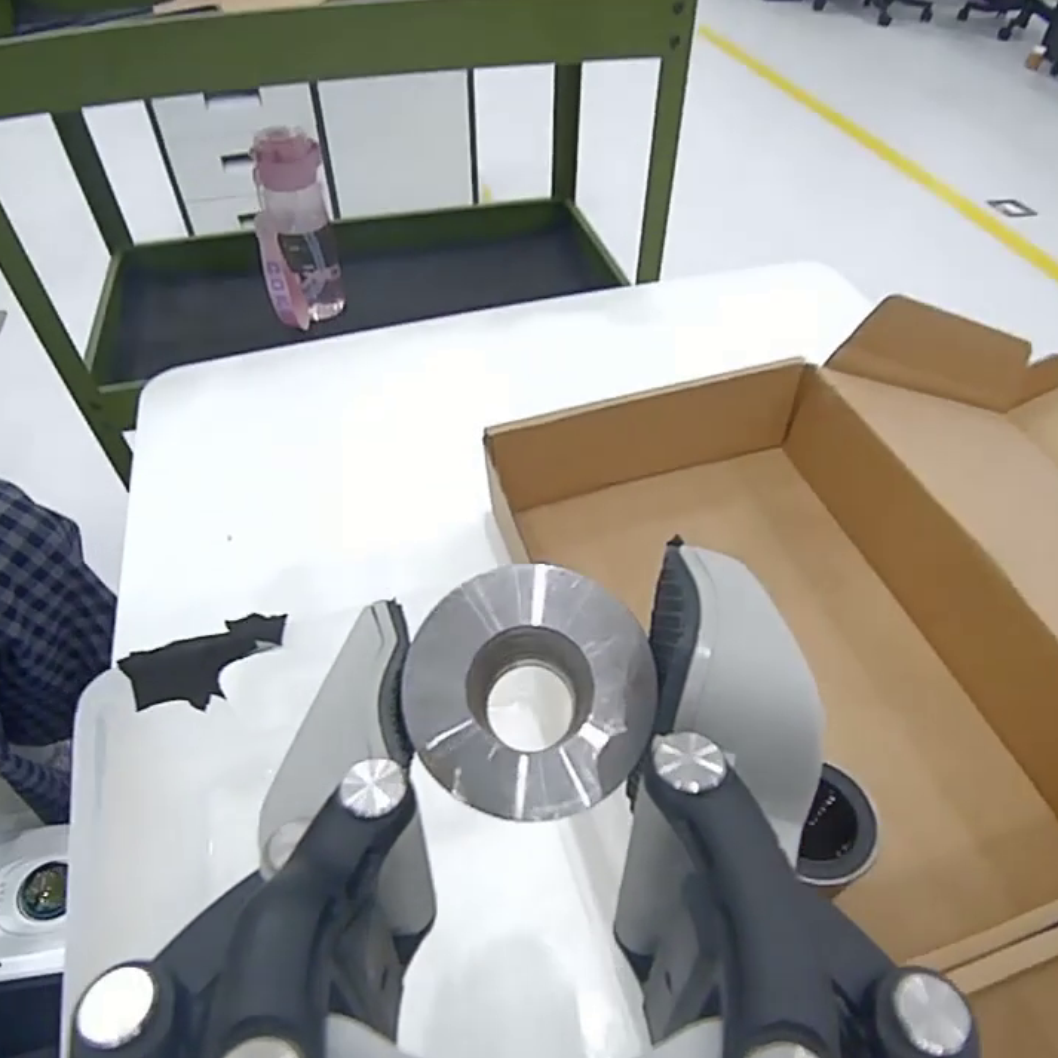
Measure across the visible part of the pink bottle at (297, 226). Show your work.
Actual size ≈ 8.9 cm
Endpoints: (255, 234), (331, 221)
Apparent size = √((331 - 255)² + (234 - 221)²) = 77 px
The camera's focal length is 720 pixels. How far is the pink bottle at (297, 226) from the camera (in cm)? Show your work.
Depth = focal length × actual size / apparent size = 720 × 8.9 / 77 = 83.2 cm
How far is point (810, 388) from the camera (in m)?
0.433
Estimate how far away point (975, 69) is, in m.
2.909
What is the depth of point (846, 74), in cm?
282.3
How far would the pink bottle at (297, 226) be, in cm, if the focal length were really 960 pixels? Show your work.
Depth = focal length × actual size / apparent size = 960 × 8.9 / 77 = 111.0 cm
